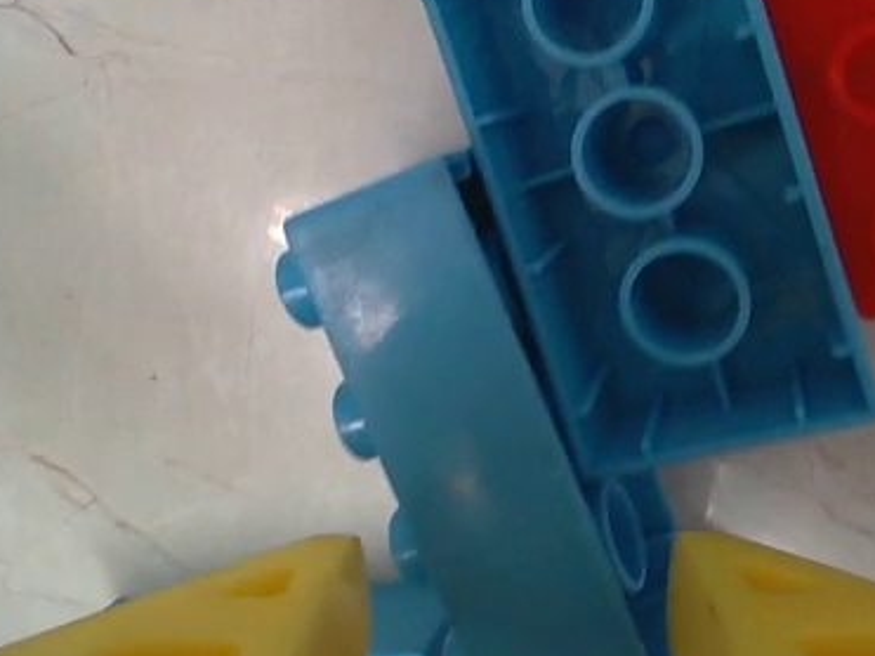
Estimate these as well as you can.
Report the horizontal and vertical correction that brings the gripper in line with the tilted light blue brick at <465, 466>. Left 1 centimeter, then up 1 centimeter
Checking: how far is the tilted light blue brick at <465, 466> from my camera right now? 9 centimeters
